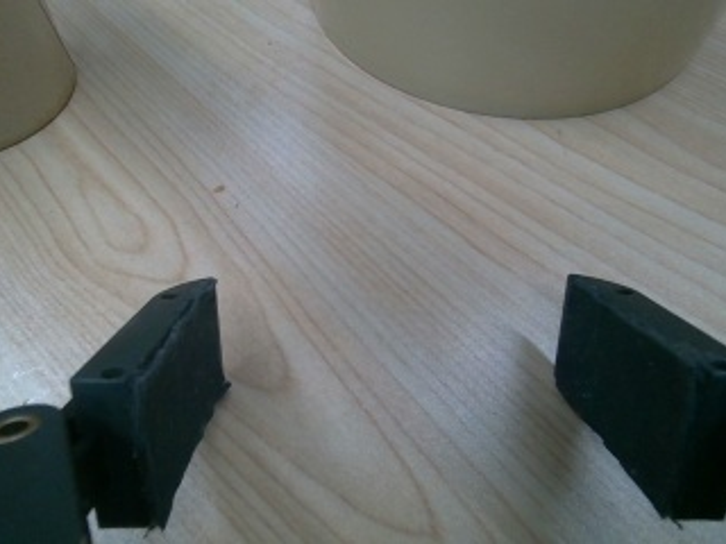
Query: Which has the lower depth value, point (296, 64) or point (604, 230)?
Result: point (604, 230)
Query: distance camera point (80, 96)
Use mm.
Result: ~145 mm
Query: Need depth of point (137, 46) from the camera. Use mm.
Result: ~157 mm
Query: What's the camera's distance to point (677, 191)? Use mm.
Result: ~132 mm
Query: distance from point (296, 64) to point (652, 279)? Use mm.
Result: ~117 mm
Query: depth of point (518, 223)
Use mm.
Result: ~126 mm
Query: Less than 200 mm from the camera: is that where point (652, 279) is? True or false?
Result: true
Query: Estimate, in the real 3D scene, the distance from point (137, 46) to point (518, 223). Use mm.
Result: ~132 mm
